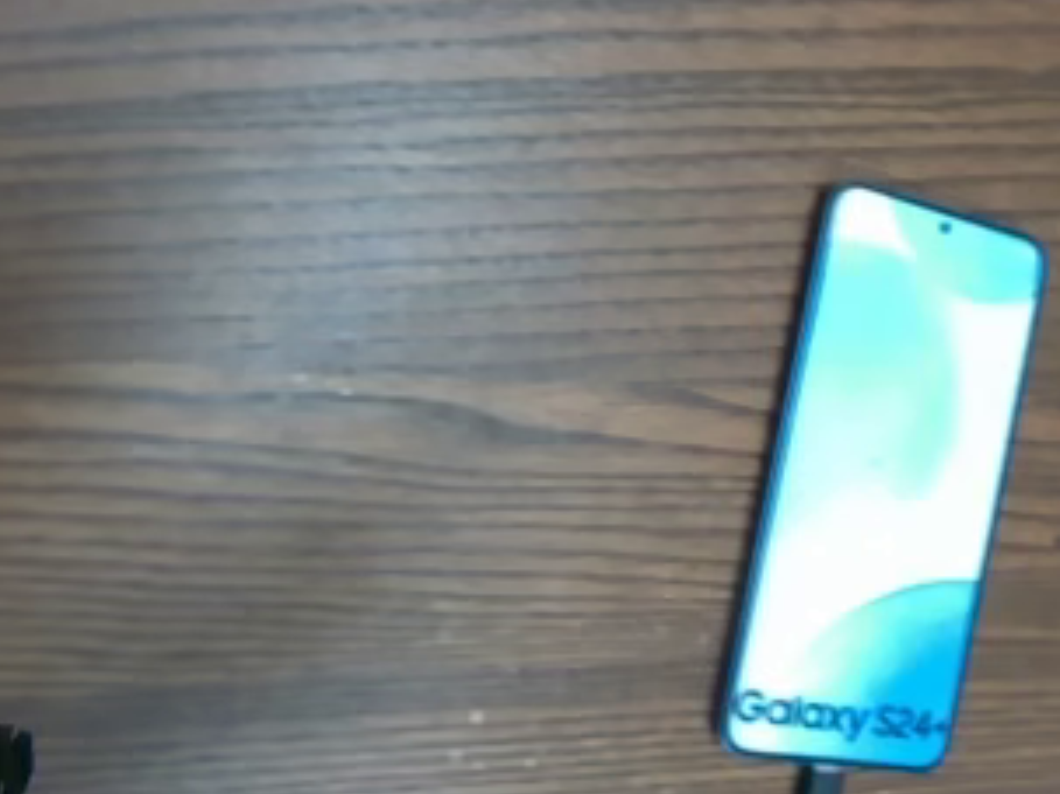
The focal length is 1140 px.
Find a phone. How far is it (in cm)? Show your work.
Location: (925, 285)
Endpoints: (826, 765), (940, 210)
Span in the image = √((940 − 826)² + (765 − 210)²) = 567 px
True span ≈ 15.6 cm
Distance = focal length × true span / span in the image = 1140 × 15.6 / 567 = 31.4 cm
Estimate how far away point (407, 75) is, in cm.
26.7
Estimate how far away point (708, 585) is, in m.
0.305
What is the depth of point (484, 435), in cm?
28.0
